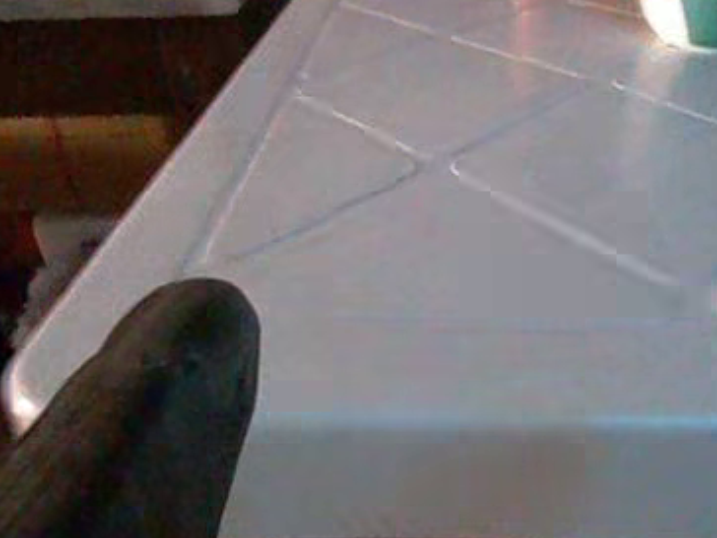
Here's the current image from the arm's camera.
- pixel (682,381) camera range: 16.1 cm
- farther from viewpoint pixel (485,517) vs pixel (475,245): pixel (475,245)
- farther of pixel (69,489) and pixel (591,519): pixel (591,519)
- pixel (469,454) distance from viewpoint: 15.6 cm
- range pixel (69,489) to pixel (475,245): 16.1 cm
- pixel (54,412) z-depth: 7.5 cm
